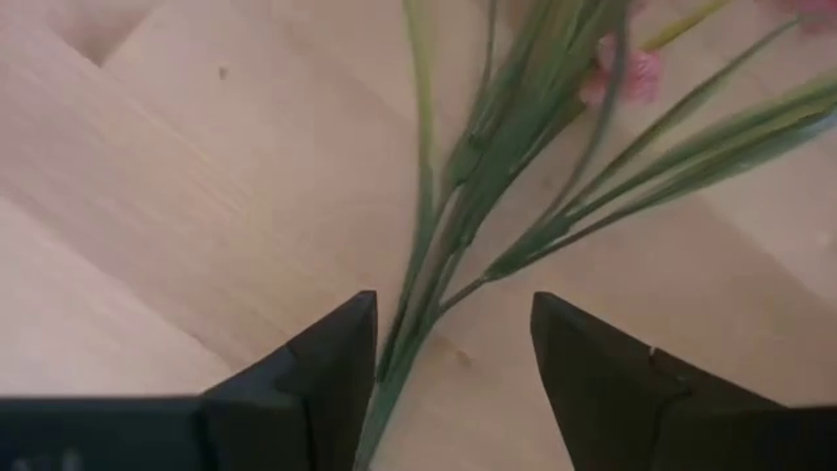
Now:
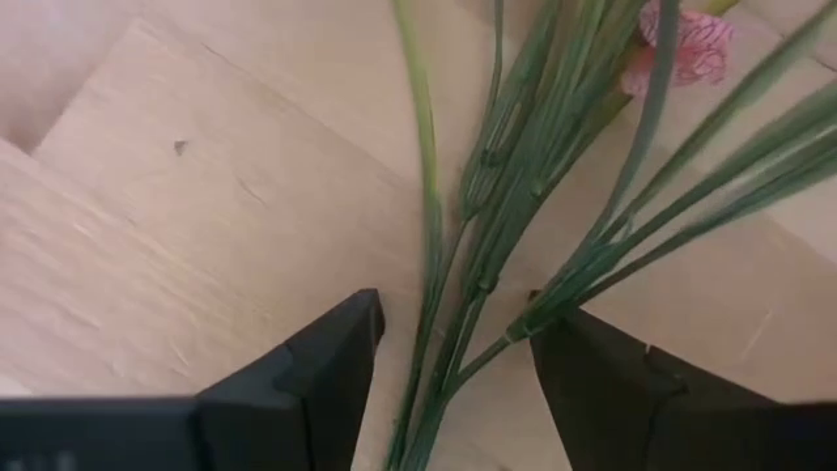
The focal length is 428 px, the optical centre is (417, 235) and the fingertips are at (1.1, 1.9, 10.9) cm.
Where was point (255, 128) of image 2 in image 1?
[286, 66]
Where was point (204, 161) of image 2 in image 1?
[243, 86]
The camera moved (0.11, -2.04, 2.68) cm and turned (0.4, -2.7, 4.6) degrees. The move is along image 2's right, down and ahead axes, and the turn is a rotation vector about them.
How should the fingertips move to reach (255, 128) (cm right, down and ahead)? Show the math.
In image 1: (286, 66)
Lens distortion: small
With the camera's turn undone = (286, 66) rotated by (-0.4, 2.7, -4.6) degrees = (295, 82)
Disparity in y = 82 - 128 = -46 px
Pixels from centre = 82 - 235 = -153 px
Depth = (focal length * move down - pixels from centre * move ahead) / disparity = (428 * (-2.04) - (-153) * 2.68) / (-46) = (-873.12 - (-410.04)) / (-46) = -463.08 / (-46) = 10.1 cm
Right of the camera = (x - centre x) * depth / focal length = (255 - 417) * 10.1 / 428 = -3.8 cm
Down from the camera = (y - centre y) * depth / focal length = (128 - 235) * 10.1 / 428 = -2.5 cm
Offset = (right, down, depth) - fingertips = (-3.8, -2.5, 10.1) - (1.1, 1.9, 10.9) = (-4.9, -4.4, -0.8) cm
Between the fingers? no
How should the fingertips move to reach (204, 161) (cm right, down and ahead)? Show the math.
In image 1: (243, 86)
Lens distortion: small
With the camera's turn undone = (243, 86) rotated by (-0.4, 2.7, -4.6) degrees = (255, 105)
Disparity in y = 105 - 161 = -56 px
Pixels from centre = 105 - 235 = -130 px
Depth = (focal length * move down - pixels from centre * move ahead) / disparity = (428 * (-2.04) - (-130) * 2.68) / (-56) = (-873.12 - (-348.4)) / (-56) = -524.72 / (-56) = 9.4 cm
Right of the camera = (x - centre x) * depth / focal length = (204 - 417) * 9.4 / 428 = -4.7 cm
Down from the camera = (y - centre y) * depth / focal length = (161 - 235) * 9.4 / 428 = -1.6 cm
Offset = (right, down, depth) - fingertips = (-4.7, -1.6, 9.4) - (1.1, 1.9, 10.9) = (-5.8, -3.5, -1.5) cm
Between the fingers? no
